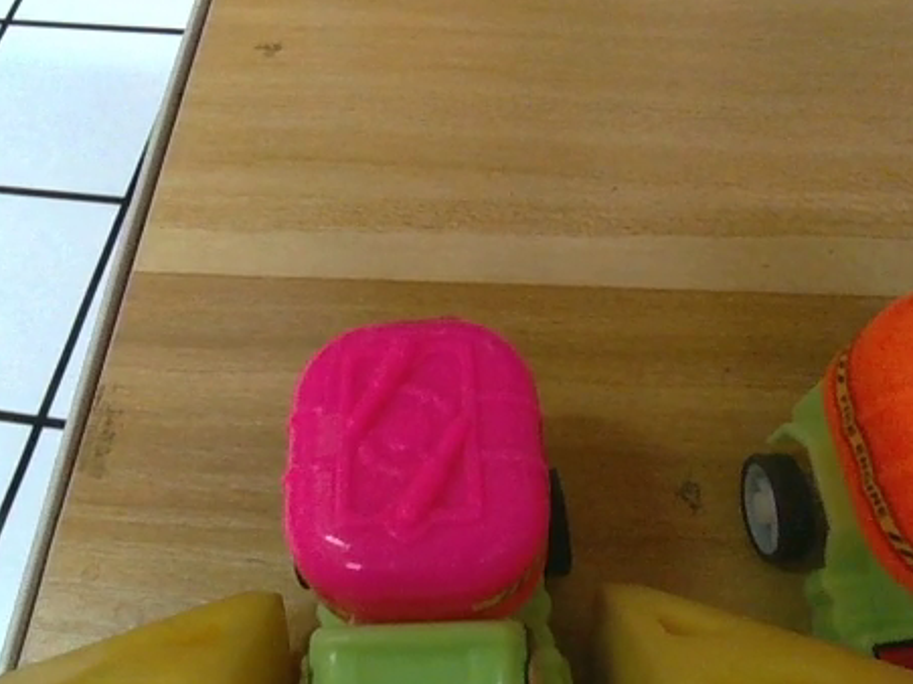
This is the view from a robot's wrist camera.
Viewed through the wrist-mounted camera, the magenta-topped toy at [420, 470] is displaced vertically from the gripper's boresight by 30 mm up.
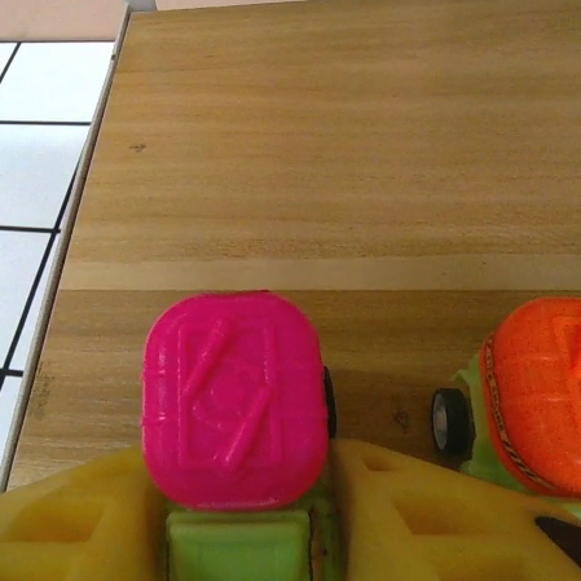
Viewed through the wrist-mounted camera, the magenta-topped green toy at [234, 397] is displaced vertically from the gripper's boresight by 29 mm up.
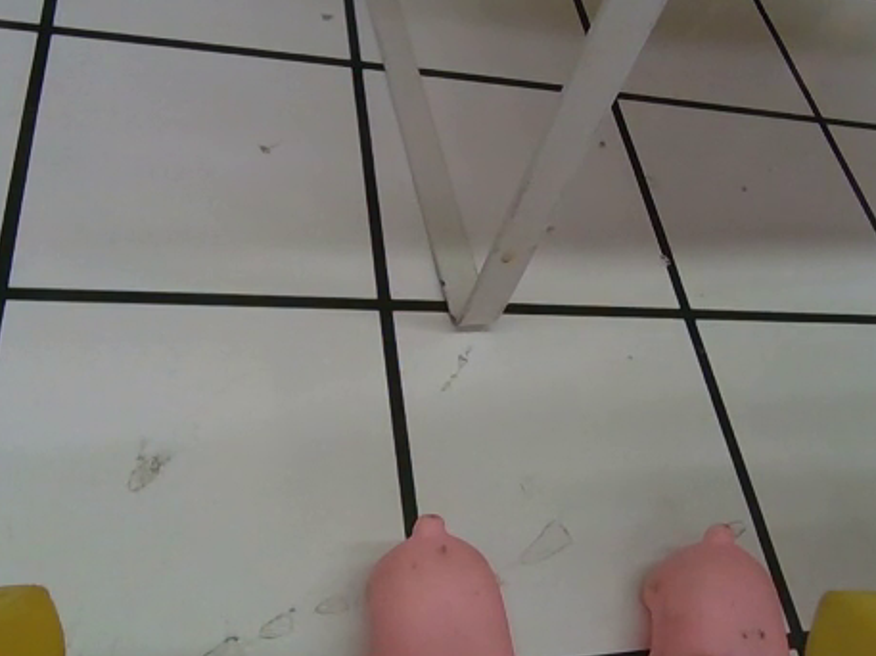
Viewed through the wrist-mounted camera, the white shelf legs at [553, 135] are displaced vertically from the gripper's boresight by 42 mm up.
